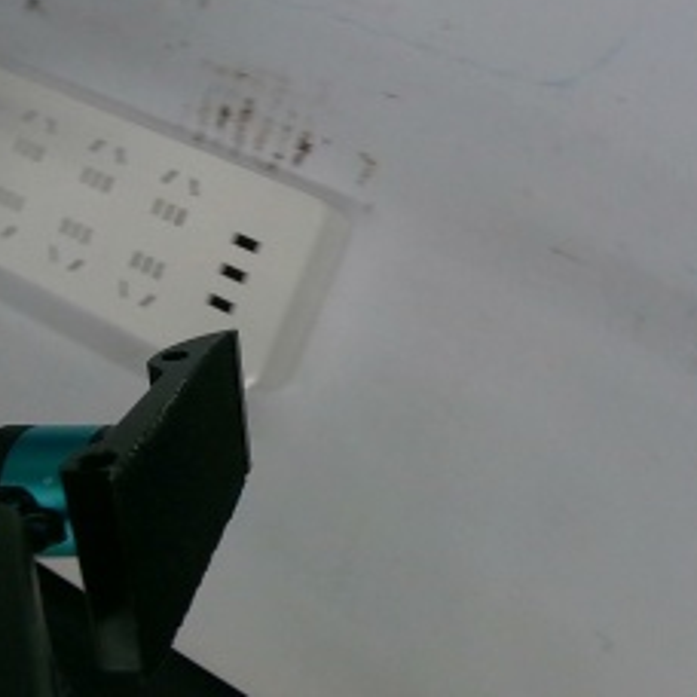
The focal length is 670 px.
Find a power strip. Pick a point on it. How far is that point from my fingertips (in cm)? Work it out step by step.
Where the fingertips would meet: pixel (464, 368), depth: about 11.2 cm
Power strip: pixel (123, 224), depth: about 29.5 cm
Ahead = object depth - fingertip depth = 29.5 - 11.2 = 18.3 cm
Right of the fingertips: about -13.7 cm
Down from the fingertips: about -5.3 cm
Distance = sqrt(ahead^2 + right^2 + down^2) = sqrt(18.3^2 + (-13.7)^2 + (-5.3)^2) = 23.5 cm
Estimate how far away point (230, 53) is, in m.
0.319
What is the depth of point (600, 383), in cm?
26.9
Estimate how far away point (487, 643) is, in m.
0.274
